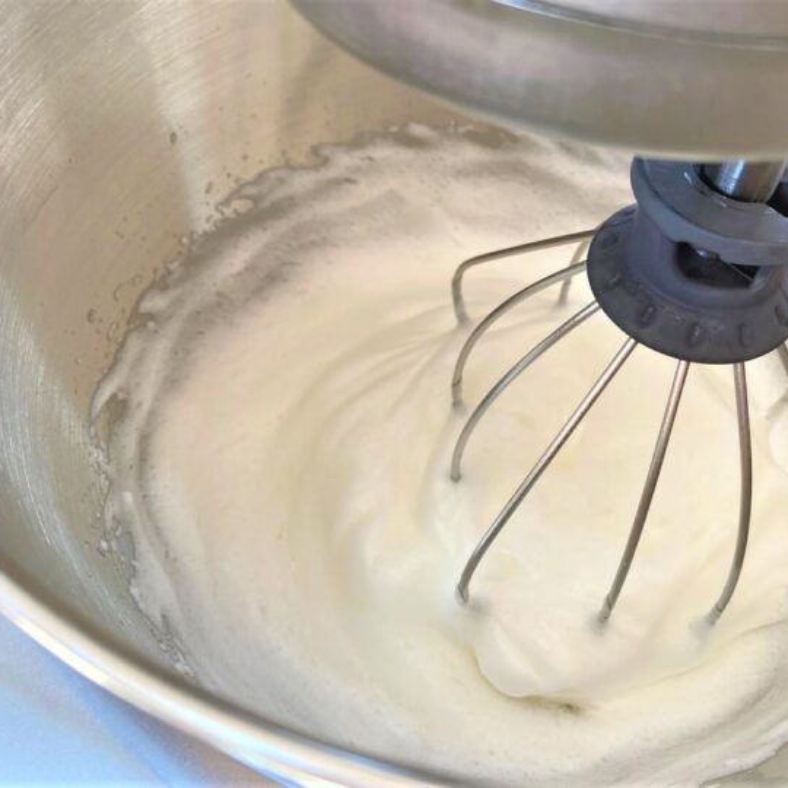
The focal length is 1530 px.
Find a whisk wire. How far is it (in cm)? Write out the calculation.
Position in the image: (543, 464)
Opposite edges: (456, 590), (634, 339)
Span in pixels = √((634 - 456)² + (590 - 339)²) = 308 px
Physical span ≈ 7.5 cm
Distance from the camera = focal length · physical span / span in pixels = 1530 · 7.5 / 308 = 37.3 cm
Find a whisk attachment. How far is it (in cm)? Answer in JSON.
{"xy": [683, 315], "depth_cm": 34.0}
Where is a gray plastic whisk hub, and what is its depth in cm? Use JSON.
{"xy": [711, 260], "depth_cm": 33.9}
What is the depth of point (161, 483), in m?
0.439
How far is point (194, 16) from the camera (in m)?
0.443
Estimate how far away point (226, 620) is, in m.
0.412
